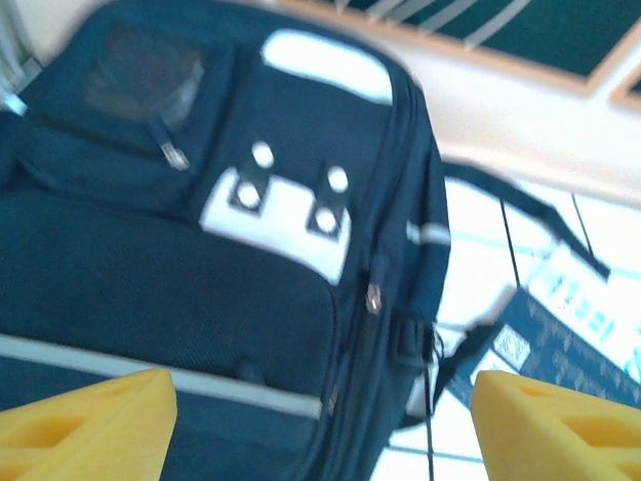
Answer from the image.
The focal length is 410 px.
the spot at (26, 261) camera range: 9.3 in
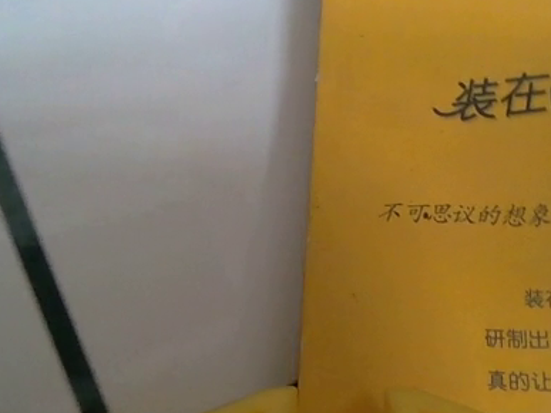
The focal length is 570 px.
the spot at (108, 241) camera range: 3.9 in
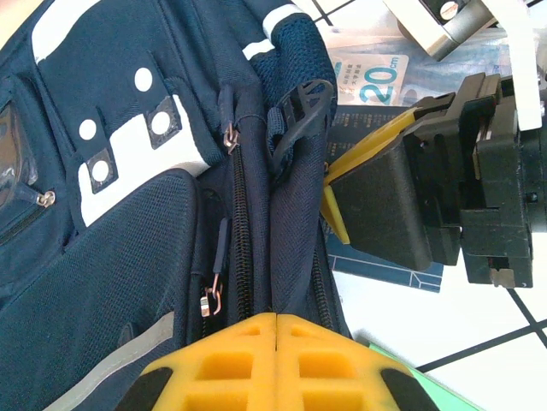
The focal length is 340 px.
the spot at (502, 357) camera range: 7.4 in
